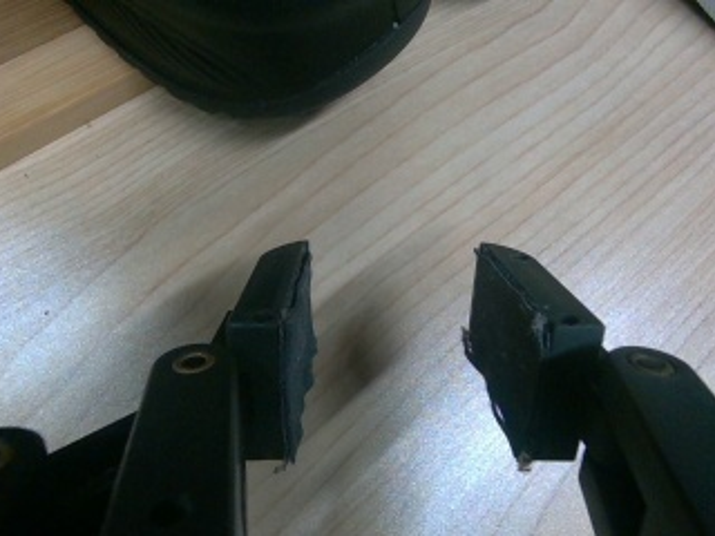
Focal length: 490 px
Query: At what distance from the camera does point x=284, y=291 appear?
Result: 0.082 meters
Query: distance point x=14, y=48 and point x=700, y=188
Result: 0.214 meters
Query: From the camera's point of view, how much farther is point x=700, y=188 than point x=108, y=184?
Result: 0.029 meters
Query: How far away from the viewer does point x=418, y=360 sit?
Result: 0.133 meters
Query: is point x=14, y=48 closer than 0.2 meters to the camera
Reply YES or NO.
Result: YES
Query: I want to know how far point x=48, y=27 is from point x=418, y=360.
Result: 0.141 meters
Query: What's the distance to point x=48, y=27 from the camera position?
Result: 0.136 meters
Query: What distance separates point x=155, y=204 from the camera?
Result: 0.133 meters
